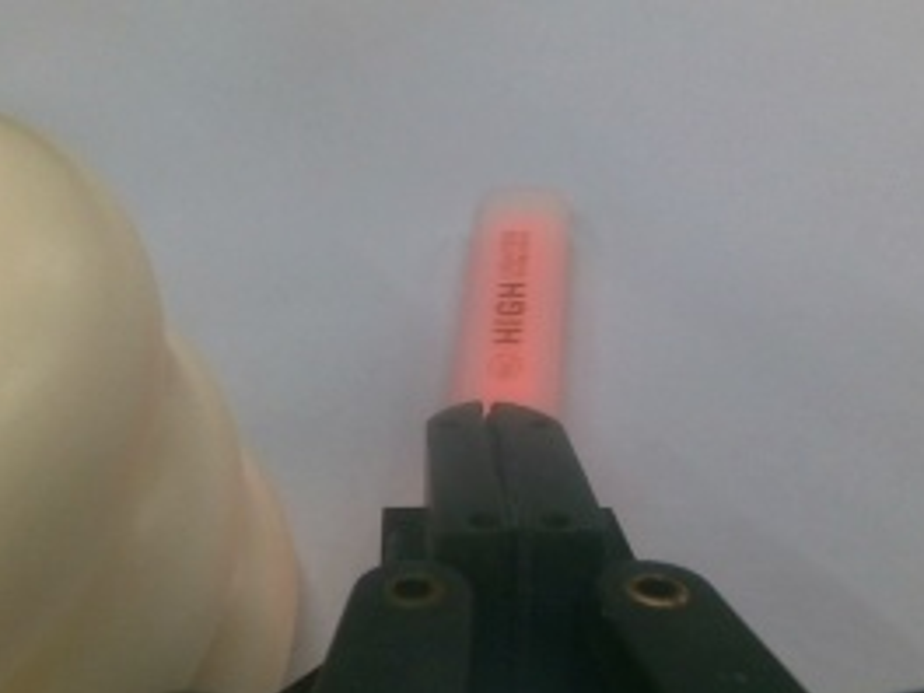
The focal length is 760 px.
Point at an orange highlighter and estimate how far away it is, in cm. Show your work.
Pixel: (509, 344)
Opposite edges: (462, 295), (566, 306)
Size in pixels = √((566 - 462)² + (306 - 295)²) = 105 px
True size ≈ 2.5 cm
Depth = focal length × true size / size in pixels = 760 × 2.5 / 105 = 18.1 cm
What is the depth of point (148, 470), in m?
0.095
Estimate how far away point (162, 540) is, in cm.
9.7
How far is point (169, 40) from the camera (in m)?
0.304
